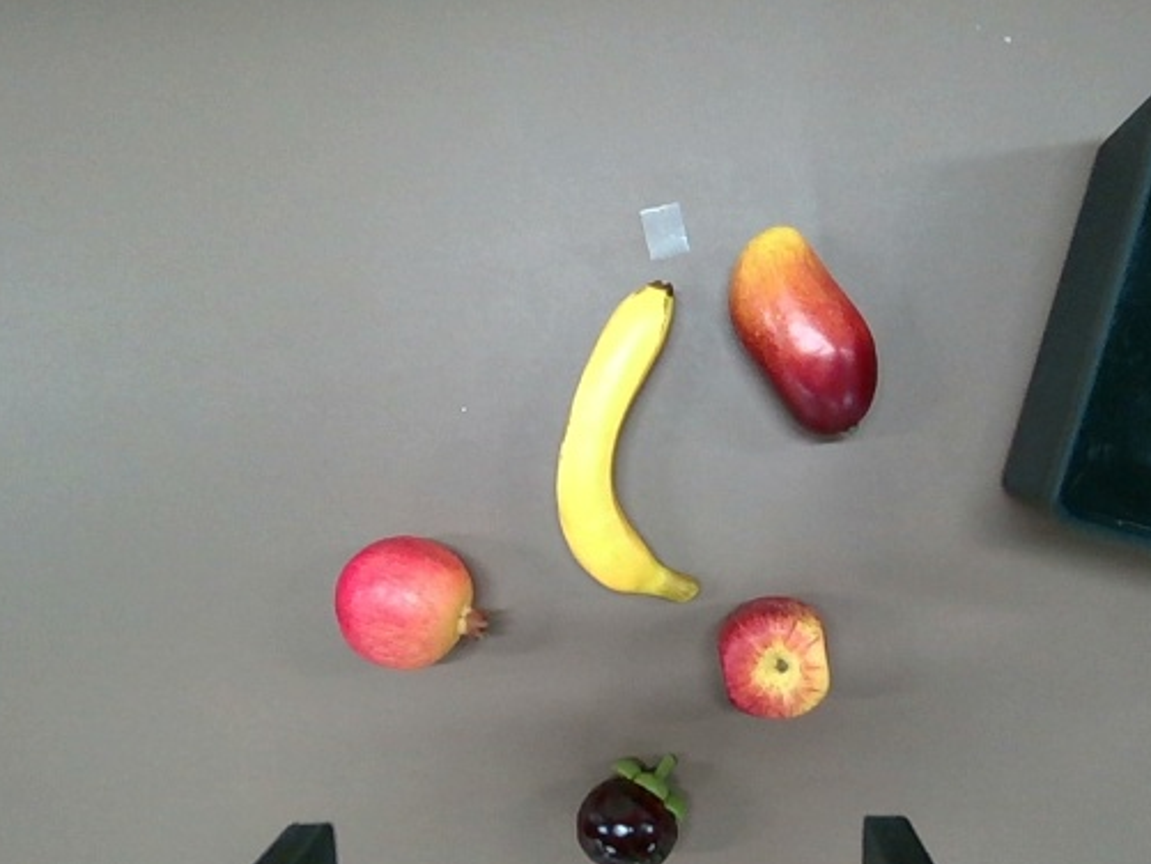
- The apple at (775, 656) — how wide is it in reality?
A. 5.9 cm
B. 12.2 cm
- A.
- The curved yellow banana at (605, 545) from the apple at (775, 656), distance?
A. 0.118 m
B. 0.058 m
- A.
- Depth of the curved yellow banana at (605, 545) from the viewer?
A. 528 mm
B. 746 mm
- A.
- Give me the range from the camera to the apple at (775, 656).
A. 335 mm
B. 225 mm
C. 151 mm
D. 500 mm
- D.
